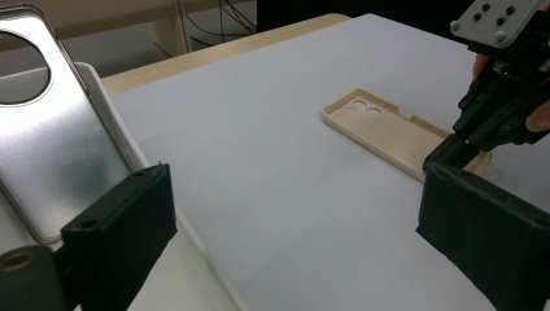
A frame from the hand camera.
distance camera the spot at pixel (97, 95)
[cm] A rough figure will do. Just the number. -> 22
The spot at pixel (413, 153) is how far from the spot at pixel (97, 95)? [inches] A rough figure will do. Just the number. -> 12
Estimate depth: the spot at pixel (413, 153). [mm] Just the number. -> 299
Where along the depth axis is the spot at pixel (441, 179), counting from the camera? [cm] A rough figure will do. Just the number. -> 8
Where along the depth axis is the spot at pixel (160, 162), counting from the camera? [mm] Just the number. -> 277
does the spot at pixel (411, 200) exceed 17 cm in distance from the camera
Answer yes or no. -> Yes.
